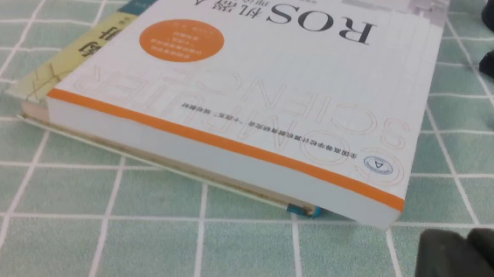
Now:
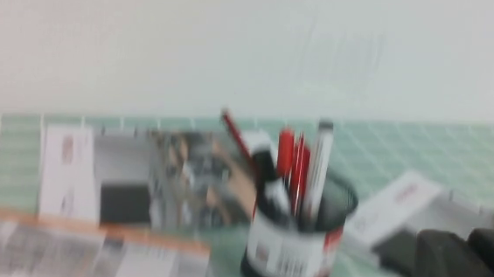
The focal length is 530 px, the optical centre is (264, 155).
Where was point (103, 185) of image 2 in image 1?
out of view
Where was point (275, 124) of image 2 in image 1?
out of view
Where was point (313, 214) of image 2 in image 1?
out of view
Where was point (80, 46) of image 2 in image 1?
out of view
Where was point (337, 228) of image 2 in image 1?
out of view
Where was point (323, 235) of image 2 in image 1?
out of view
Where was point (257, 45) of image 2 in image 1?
out of view
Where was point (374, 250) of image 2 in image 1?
out of view
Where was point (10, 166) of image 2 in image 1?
out of view
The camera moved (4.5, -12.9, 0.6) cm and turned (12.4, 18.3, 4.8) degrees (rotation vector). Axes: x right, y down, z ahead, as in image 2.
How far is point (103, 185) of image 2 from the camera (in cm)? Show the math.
In image 1: out of view, so can't triangulate
Depth by eye ~ 58.5 cm
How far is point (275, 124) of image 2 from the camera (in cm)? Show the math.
In image 1: out of view, so can't triangulate
Depth by eye ~ 81.2 cm
